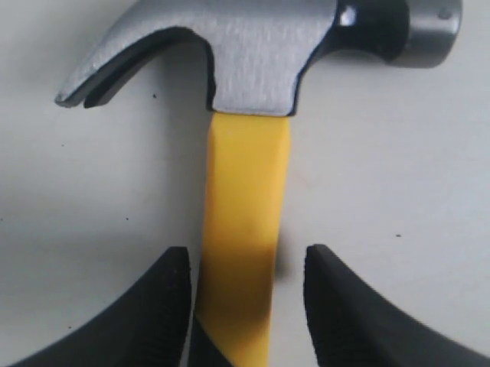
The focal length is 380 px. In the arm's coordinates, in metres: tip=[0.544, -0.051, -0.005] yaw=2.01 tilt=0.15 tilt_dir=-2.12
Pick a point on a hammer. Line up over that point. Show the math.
Hammer: at (243, 228)
Spot straight below the gripper: (248, 274)
Error right in the picture ≈ -0.002 m
Error up in the picture ≈ 0.019 m
Picture right, in the arm's axes = (cos(yaw), sin(yaw)) = (cos(2.01), sin(2.01)) = (-0.425, 0.905)
Picture up, in the arm's axes = (-sin(yaw), cos(yaw)) = (-0.905, -0.425)
Move = error right * picture right + error up * picture up = -0.002 * (-0.425, 0.905) + 0.019 * (-0.905, -0.425) = (-0.016, -0.010) m
Target = tip + move = (0.544, -0.051) + (-0.016, -0.010) = (0.528, -0.061) m
Distance to move = sqrt((-0.016)^2 + (-0.010)^2) = 0.019 m
Lined up before the move (within 0.02 m)? 0.019 < 0.02, so yes
